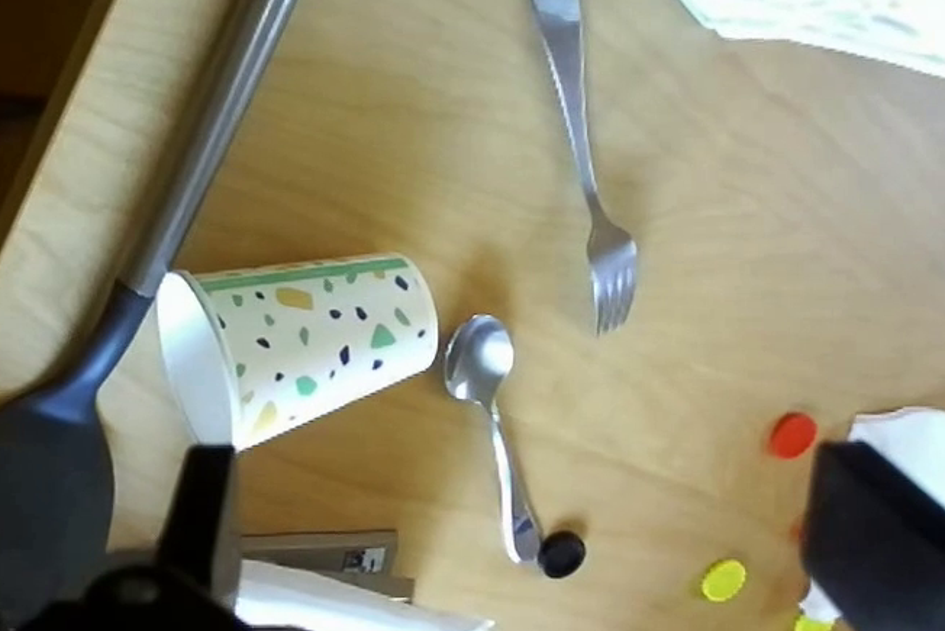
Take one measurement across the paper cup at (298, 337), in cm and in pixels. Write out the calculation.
Real span: about 6.9 cm
Endpoints: (292, 264), (306, 420)
Span in the image = sqrt((306 - 292)^2 + (420 - 264)^2) = 157 px
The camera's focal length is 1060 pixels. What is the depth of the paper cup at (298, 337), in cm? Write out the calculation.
Distance = focal length * real span / span in the image = 1060 * 6.9 / 157 = 46.6 cm
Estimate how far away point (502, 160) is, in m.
0.531
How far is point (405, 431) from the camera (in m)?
0.578
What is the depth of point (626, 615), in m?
0.705
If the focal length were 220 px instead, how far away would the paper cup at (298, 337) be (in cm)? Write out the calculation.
Distance = focal length * real span / span in the image = 220 * 6.9 / 157 = 9.7 cm
